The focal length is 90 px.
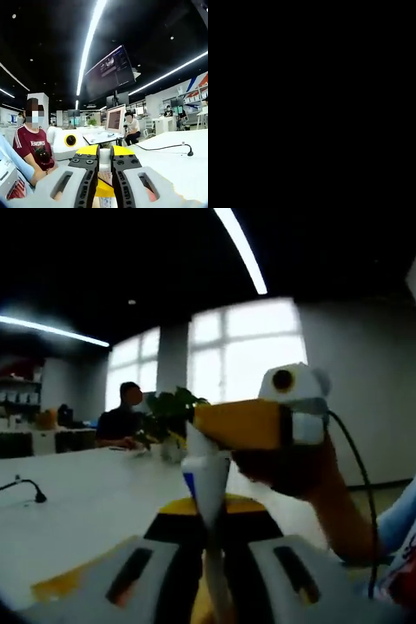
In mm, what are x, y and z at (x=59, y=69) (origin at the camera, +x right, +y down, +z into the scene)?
(-1525, -1180, 2682)

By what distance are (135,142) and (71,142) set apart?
7.711 feet

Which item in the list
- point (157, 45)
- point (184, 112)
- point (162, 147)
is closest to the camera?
point (162, 147)

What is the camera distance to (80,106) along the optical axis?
5.648 metres

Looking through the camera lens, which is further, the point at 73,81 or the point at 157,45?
the point at 73,81

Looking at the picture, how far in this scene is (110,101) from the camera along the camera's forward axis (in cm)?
215.1

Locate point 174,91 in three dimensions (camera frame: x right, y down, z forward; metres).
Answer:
(3.971, -0.695, 3.981)

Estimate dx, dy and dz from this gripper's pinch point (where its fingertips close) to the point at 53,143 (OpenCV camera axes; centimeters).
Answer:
(-11.8, 2.6, 2.7)

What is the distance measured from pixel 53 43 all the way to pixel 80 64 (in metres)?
1.018

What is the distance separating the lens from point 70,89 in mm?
4223

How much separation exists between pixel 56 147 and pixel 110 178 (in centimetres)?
11.9

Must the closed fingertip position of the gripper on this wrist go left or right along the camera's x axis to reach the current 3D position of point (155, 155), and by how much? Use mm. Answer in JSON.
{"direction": "right", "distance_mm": 290}

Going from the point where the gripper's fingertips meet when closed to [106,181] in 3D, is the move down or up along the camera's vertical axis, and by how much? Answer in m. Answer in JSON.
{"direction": "down", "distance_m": 0.044}

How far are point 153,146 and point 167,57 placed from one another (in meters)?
3.261

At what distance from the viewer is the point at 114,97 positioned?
90.5 cm

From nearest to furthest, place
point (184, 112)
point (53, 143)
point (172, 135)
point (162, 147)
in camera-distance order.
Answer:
point (53, 143) → point (162, 147) → point (172, 135) → point (184, 112)

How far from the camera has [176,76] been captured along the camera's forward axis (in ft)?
11.178

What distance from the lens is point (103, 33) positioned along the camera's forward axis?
5.623 feet

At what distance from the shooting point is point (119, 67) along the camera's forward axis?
27.18 inches

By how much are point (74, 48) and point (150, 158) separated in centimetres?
257.9

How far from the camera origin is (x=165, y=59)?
251.4 cm

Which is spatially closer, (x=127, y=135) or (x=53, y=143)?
(x=53, y=143)

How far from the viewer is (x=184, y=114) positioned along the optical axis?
9.442 ft

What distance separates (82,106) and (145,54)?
459.4 centimetres

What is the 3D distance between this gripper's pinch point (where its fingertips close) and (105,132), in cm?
78.1

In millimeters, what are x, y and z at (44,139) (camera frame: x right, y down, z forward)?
(-478, 283, 573)
